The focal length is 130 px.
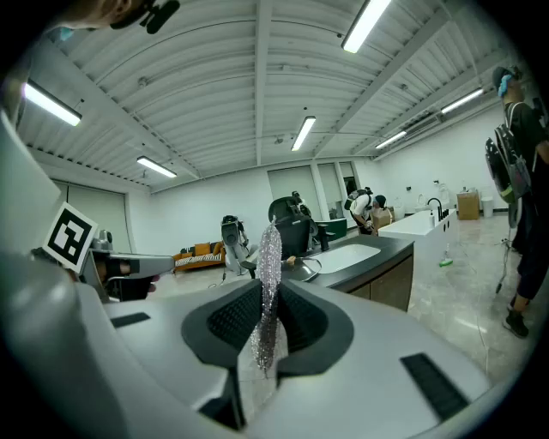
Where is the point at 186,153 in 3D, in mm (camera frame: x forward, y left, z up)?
(2559, 2058, 1488)

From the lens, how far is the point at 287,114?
6.916 feet

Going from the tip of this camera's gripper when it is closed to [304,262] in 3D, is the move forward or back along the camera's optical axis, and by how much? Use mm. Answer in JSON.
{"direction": "forward", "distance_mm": 618}

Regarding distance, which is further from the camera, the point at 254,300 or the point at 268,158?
the point at 268,158

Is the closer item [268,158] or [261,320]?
[261,320]

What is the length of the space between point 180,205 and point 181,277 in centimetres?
221.3

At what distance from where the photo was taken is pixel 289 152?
380.2cm

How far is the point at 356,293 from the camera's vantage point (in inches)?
17.72

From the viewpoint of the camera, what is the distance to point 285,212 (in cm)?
99.6

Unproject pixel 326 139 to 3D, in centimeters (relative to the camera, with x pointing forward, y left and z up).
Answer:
(321.0, -150.1, 219.6)

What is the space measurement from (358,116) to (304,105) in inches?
57.31

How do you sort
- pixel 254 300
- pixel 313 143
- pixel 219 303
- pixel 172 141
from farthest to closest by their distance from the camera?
pixel 313 143, pixel 172 141, pixel 254 300, pixel 219 303

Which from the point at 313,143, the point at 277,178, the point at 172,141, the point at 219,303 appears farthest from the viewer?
the point at 277,178

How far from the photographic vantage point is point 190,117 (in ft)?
5.188

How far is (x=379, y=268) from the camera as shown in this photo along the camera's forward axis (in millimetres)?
472

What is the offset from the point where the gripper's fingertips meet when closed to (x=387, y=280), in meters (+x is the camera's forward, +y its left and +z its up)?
(0.366, -0.562, -0.261)

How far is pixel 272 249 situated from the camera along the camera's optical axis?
0.376ft

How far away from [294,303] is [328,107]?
3.109 meters

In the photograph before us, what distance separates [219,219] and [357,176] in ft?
17.077

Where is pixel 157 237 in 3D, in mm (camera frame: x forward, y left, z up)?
(3451, 3880, -715)

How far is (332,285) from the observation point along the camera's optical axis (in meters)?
0.451

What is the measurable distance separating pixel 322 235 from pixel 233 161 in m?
3.616

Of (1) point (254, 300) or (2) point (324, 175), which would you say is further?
(2) point (324, 175)

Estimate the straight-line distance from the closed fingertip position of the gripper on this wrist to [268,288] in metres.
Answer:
0.010

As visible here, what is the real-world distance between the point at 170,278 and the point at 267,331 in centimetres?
421.3

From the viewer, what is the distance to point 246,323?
80mm

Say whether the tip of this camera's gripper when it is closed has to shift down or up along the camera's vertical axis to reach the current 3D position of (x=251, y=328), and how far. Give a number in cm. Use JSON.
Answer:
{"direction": "down", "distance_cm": 4.0}
